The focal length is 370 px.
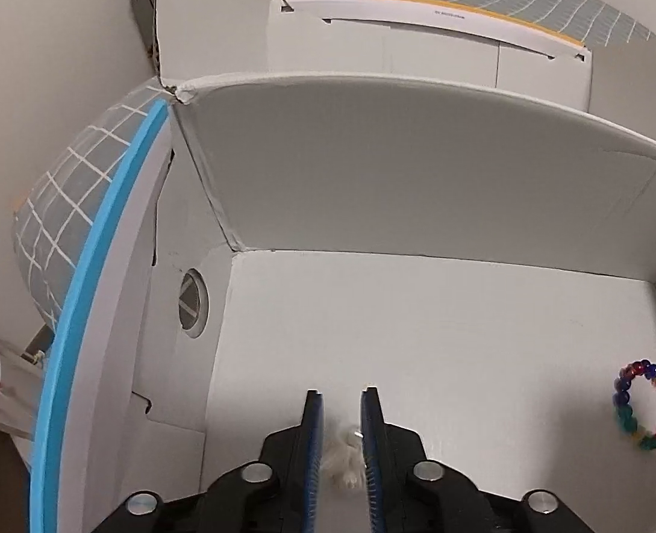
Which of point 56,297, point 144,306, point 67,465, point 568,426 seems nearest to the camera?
point 67,465

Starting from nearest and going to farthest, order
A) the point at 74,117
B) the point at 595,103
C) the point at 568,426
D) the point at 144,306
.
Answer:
the point at 144,306 → the point at 568,426 → the point at 595,103 → the point at 74,117

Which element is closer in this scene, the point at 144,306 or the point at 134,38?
the point at 144,306

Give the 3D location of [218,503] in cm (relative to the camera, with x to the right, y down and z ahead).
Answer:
(-2.2, 4.5, 5.9)

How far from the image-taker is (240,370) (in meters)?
0.193

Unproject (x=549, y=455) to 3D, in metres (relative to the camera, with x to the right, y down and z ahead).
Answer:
(0.125, 0.101, 0.159)

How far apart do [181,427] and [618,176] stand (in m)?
0.251

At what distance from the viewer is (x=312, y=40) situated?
0.313 metres

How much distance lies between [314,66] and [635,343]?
0.361 metres

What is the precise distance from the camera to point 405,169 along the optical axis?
16.8 centimetres

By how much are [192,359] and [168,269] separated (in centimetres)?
4.9

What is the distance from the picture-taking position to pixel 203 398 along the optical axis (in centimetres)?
17.8

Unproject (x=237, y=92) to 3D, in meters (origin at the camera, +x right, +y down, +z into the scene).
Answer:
(-0.037, -0.072, 0.136)

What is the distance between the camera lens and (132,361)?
0.110 m

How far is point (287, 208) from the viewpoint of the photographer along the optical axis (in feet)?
0.648

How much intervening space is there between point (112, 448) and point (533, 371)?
21.2cm

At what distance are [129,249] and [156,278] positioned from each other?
1.01 inches

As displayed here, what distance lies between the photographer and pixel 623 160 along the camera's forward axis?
0.136 m

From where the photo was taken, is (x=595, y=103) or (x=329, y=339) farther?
(x=595, y=103)

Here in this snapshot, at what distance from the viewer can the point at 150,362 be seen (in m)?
0.128

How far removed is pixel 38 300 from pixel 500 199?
37.9cm

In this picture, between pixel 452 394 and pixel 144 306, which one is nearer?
pixel 144 306

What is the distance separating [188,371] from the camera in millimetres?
163
